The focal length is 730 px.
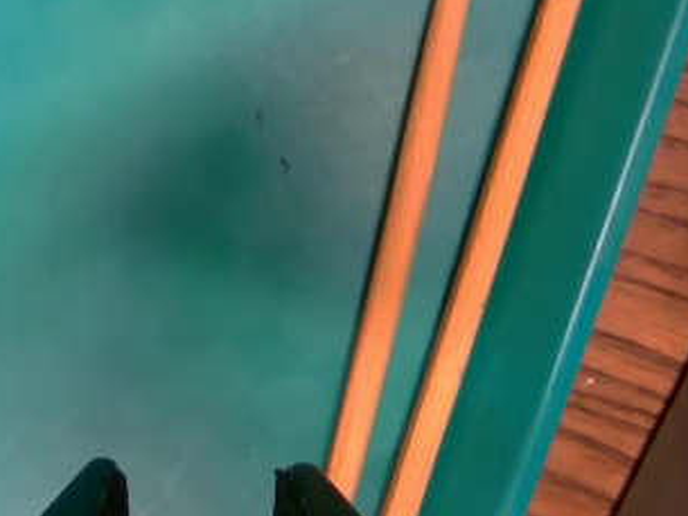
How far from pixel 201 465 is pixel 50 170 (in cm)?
6.9

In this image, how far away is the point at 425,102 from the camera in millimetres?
146

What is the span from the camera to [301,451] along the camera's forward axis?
0.153 m

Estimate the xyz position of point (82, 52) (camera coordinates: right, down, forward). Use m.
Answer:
(-0.052, -0.041, 0.139)

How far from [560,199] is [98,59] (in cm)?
9.3

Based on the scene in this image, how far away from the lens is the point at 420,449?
15.2 centimetres

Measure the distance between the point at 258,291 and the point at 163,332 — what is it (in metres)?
0.021

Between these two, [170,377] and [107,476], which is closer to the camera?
[107,476]

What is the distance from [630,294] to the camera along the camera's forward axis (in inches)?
6.32

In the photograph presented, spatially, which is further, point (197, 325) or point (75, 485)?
point (197, 325)

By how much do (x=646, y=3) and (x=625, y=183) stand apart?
3.3 cm

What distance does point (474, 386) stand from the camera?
0.500 feet

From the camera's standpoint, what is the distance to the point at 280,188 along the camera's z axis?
0.147m

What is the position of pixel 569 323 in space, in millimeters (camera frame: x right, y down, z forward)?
(40, 12, 143)

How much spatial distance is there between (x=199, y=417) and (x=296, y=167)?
0.181 feet

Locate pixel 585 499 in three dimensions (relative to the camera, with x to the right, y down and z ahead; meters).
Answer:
(0.048, 0.050, 0.165)

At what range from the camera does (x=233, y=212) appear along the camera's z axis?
0.146 meters

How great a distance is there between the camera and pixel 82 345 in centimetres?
14.5

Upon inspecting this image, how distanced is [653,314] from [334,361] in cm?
6.5

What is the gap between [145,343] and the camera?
147 millimetres
